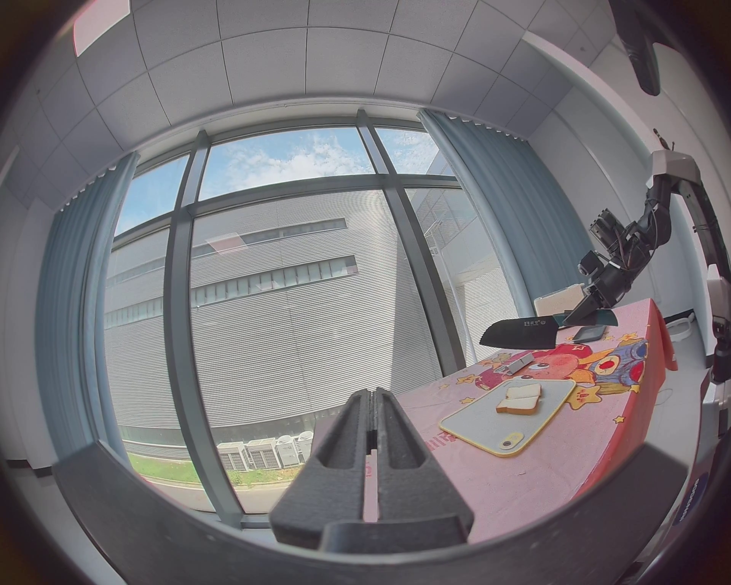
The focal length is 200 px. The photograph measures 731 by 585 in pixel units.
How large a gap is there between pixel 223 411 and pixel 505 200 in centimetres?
221.1

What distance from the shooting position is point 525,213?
1.37 meters

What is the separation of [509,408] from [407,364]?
79.4 cm

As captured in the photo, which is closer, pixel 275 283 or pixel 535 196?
pixel 275 283

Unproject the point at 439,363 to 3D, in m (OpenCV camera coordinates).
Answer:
(0.438, 0.429, 1.089)

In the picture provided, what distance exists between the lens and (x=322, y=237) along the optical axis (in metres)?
1.16

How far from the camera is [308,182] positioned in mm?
1192

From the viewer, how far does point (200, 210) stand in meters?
1.01

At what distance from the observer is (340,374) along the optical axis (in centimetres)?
98.2

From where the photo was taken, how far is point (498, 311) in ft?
4.06

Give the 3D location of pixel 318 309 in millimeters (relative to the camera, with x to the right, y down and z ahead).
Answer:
(-244, 102, 1052)

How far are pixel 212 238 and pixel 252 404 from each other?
99.8 centimetres

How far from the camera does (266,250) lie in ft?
3.54

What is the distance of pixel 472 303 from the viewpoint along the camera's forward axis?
4.007 ft

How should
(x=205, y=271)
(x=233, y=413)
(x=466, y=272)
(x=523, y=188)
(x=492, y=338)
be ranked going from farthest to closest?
1. (x=523, y=188)
2. (x=466, y=272)
3. (x=205, y=271)
4. (x=233, y=413)
5. (x=492, y=338)

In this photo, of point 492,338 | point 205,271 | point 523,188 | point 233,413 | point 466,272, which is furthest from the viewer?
point 523,188

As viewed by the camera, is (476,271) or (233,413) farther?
(476,271)

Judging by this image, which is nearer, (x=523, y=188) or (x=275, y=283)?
(x=275, y=283)

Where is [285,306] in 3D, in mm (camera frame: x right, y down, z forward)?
(-418, 84, 1023)

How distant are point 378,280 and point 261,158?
1320mm

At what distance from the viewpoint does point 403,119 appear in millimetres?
1674

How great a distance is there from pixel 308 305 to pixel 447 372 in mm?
856

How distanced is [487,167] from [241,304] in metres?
1.99
